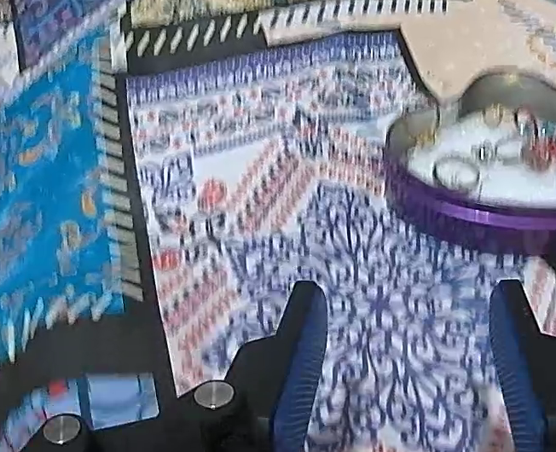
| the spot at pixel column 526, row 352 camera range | 87 millimetres |
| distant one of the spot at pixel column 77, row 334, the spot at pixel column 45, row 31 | the spot at pixel column 45, row 31 |
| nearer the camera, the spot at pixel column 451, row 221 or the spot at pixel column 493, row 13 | the spot at pixel column 451, row 221 |
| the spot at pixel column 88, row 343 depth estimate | 188 millimetres |
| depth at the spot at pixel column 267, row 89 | 280 millimetres |
